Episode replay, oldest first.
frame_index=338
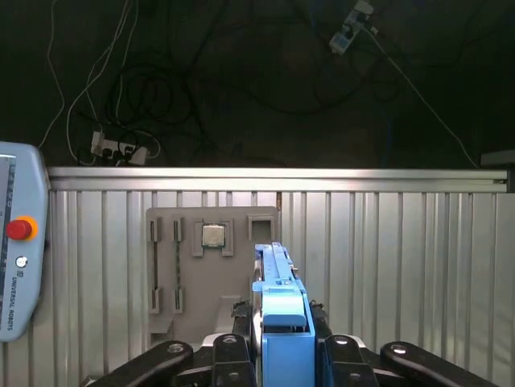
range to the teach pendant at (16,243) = 463 millimetres.
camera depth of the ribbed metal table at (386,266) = 518 millimetres.
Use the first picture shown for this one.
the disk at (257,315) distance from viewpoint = 137 millimetres.
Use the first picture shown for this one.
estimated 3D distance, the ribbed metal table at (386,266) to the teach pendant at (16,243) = 570 millimetres.
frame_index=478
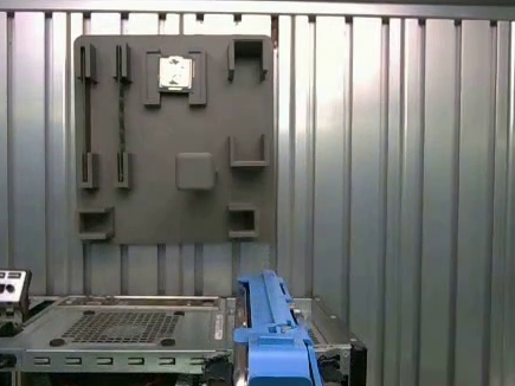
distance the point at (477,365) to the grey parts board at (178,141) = 407 millimetres.
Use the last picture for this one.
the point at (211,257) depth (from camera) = 497 millimetres.
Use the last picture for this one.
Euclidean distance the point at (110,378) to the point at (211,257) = 186 millimetres.
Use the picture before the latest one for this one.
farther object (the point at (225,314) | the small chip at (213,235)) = The small chip at (213,235).
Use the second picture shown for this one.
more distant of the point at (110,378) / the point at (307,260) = The point at (307,260).
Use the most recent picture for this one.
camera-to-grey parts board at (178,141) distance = 485 millimetres.
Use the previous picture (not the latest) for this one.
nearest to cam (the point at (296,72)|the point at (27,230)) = The point at (27,230).
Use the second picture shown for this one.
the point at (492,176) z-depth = 517 millimetres.
